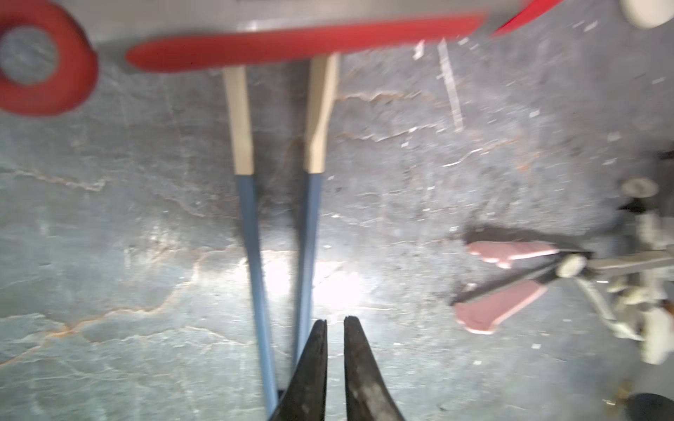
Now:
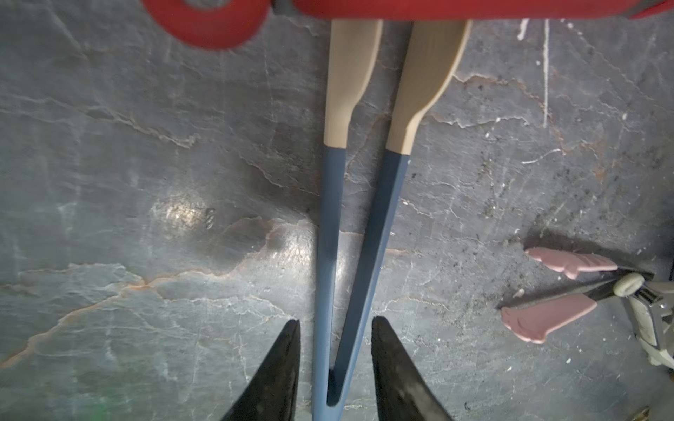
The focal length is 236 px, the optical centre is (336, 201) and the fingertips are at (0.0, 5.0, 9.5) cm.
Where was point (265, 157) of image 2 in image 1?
[181, 190]
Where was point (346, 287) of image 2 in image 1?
[289, 304]
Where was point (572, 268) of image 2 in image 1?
[505, 258]
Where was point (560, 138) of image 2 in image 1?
[477, 139]
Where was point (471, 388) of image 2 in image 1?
[441, 388]
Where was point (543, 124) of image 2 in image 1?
[457, 129]
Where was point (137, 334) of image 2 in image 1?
[66, 383]
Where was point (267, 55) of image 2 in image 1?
[169, 97]
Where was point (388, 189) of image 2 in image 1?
[306, 206]
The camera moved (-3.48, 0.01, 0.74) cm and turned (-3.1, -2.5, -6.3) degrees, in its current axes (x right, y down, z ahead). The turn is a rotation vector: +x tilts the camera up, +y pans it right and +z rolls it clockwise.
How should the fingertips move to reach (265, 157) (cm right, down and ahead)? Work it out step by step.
In image 1: (181, 190)
Lens distortion: small
With the camera's turn undone = (181, 190) rotated by (3.1, 2.5, 6.3) degrees = (197, 162)
Parallax in x = 197 − 265 = -68 px
Pixels from centre = 197 − 336 = -139 px
Depth = (focal length × move right − pixels from centre × move ahead) / parallax = (236 × (-3.48) − (-139) × 0.74) / (-68) = (-821.28 − (-102.86)) / (-68) = -718.42 / (-68) = 10.6 cm
Right of the camera ≈ -3.2 cm
Down from the camera ≈ -1.8 cm
From the fingertips = (right, down, depth) − fingertips = (-3.2, -1.8, 10.6) − (0.0, 5.0, 9.5) = (-3.2, -6.8, 1.1) cm
Would the fingertips close on that exact spot? no
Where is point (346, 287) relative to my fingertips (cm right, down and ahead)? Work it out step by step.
In image 1: (289, 304)
Lens distortion: small
With the camera's turn undone = (289, 304) rotated by (3.1, 2.5, 6.3) degrees = (291, 283)
Parallax in x = 291 − 346 = -55 px
Pixels from centre = 291 − 336 = -45 px
Depth = (focal length × move right − pixels from centre × move ahead) / parallax = (236 × (-3.48) − (-45) × 0.74) / (-55) = (-821.28 − (-33.3)) / (-55) = -787.98 / (-55) = 14.3 cm
Right of the camera ≈ 0.6 cm
Down from the camera ≈ 4.9 cm
From the fingertips = (right, down, depth) − fingertips = (0.6, 4.9, 14.3) − (0.0, 5.0, 9.5) = (0.6, -0.1, 4.8) cm
Would the fingertips close on that exact spot? no
